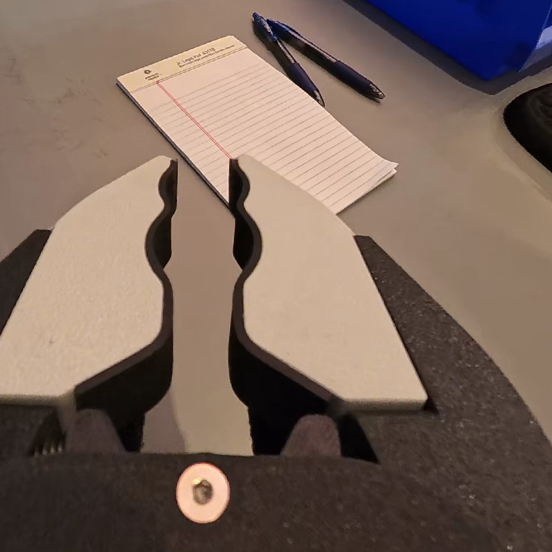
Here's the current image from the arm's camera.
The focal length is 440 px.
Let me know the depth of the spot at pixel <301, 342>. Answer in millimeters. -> approx. 77 mm
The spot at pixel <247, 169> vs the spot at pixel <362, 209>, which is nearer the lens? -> the spot at pixel <247, 169>
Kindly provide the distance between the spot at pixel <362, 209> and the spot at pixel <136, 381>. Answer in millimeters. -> approx. 272 mm
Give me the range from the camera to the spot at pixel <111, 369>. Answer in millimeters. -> approx. 68 mm
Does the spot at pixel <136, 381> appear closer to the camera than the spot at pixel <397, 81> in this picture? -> yes
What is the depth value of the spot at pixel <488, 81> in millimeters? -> approx. 426 mm
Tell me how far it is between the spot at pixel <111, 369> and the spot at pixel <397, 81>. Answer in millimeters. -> approx. 410 mm
